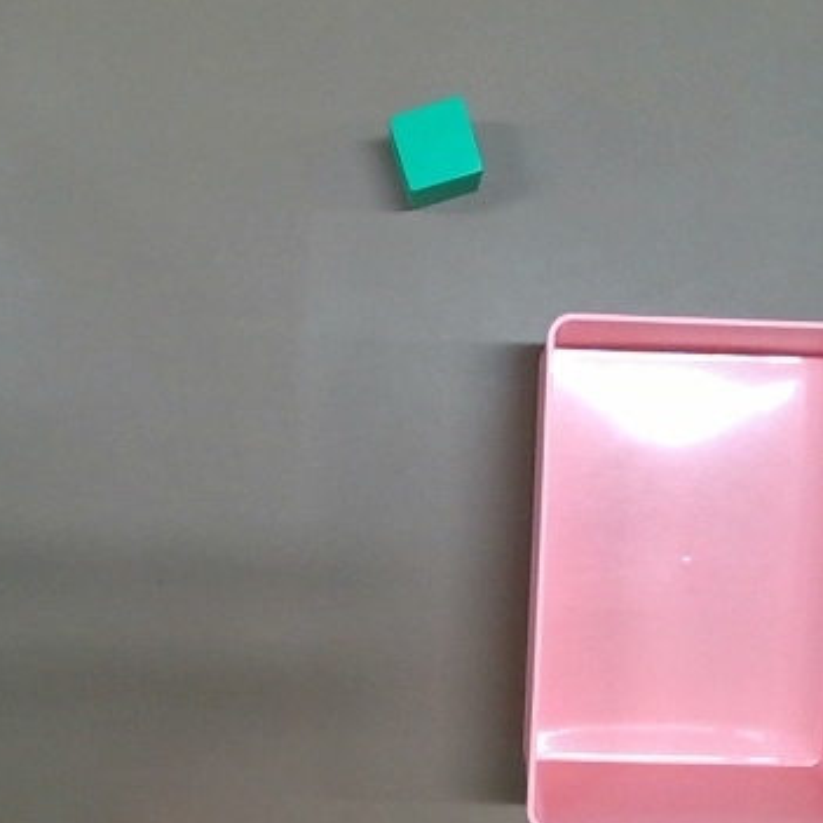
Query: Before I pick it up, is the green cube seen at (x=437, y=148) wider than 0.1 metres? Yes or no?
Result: No.
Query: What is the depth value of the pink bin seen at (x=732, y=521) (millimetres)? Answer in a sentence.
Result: Relative to the camera, the pink bin seen at (x=732, y=521) sits at a depth of 650 millimetres.
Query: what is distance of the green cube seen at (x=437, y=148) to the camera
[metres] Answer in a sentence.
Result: The camera sees the green cube seen at (x=437, y=148) at a depth of 0.582 metres.
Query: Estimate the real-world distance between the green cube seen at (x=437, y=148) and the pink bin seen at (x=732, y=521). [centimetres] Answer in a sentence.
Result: The real-world distance between the green cube seen at (x=437, y=148) and the pink bin seen at (x=732, y=521) is approximately 32.8 centimetres.
